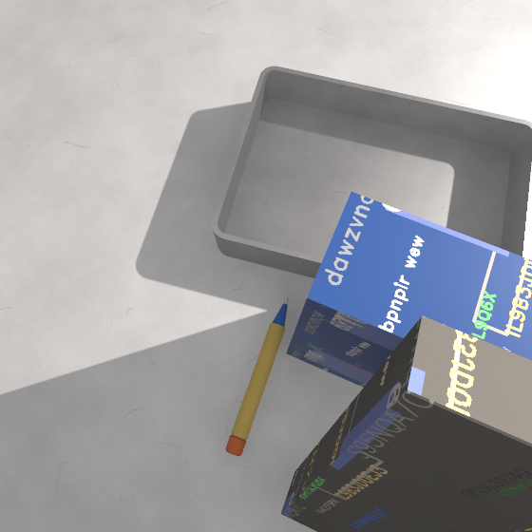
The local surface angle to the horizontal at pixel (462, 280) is 0°.
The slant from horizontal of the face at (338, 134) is 0°.
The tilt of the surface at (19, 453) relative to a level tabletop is 0°.
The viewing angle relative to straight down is 18°.
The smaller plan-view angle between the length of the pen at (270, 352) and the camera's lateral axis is 70°.
